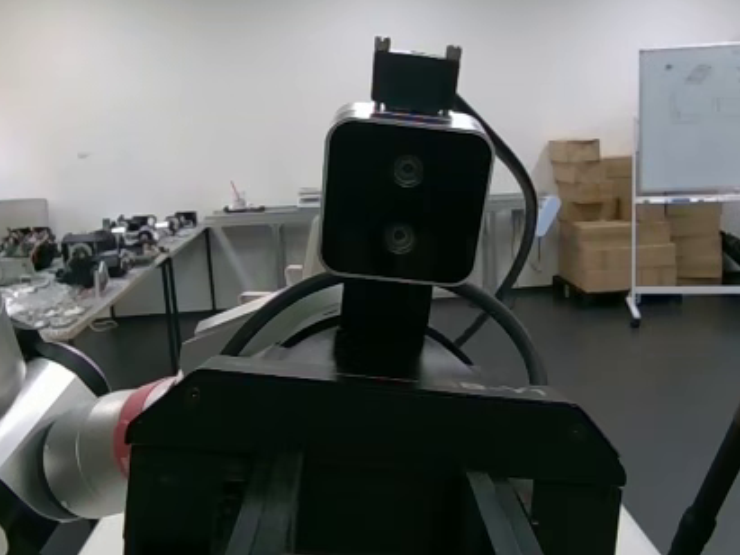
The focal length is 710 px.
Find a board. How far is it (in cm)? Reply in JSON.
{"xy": [722, 116], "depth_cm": 432.1}
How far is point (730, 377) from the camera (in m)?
3.483
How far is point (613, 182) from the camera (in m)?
4.764
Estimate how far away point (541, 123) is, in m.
5.008
